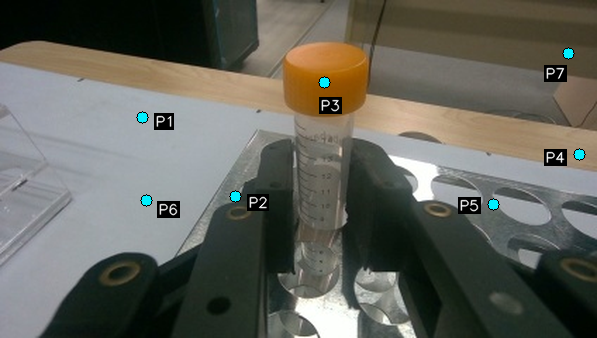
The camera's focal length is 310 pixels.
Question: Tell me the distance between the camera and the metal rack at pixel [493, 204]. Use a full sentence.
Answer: The camera depth at the metal rack at pixel [493, 204] is 207 mm.

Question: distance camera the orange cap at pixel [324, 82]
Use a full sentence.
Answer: The depth of the orange cap at pixel [324, 82] is 63 mm.

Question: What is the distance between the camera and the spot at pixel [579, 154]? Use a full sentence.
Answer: Along the camera's viewing axis, the spot at pixel [579, 154] is 284 mm out.

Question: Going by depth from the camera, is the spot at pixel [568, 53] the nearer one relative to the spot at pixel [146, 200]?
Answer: no

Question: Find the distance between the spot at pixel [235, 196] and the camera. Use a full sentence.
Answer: The distance between the lens and the spot at pixel [235, 196] is 204 mm.

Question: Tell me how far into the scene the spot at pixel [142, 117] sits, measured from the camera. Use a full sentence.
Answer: Seen from the camera, the spot at pixel [142, 117] lies at a depth of 274 mm.

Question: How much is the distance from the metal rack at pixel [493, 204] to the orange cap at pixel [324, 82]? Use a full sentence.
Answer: The distance of the metal rack at pixel [493, 204] from the orange cap at pixel [324, 82] is about 197 mm.

